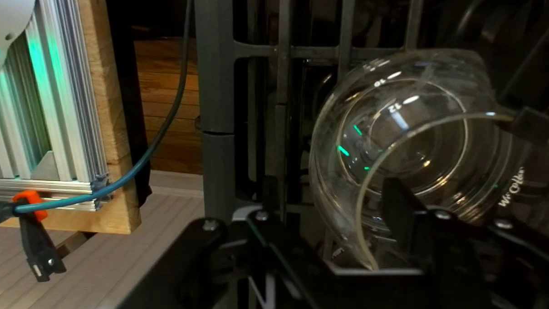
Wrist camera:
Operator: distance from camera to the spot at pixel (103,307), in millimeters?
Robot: Its depth is about 729 millimeters.
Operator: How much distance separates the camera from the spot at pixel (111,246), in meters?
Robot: Looks like 0.933 meters.
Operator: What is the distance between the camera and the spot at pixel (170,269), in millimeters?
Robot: Its depth is about 94 millimeters.
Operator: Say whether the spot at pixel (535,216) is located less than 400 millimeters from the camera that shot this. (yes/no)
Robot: Yes.
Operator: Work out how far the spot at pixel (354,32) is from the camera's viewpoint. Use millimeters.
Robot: 287 millimeters from the camera.
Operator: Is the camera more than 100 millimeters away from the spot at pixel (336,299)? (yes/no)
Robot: No.
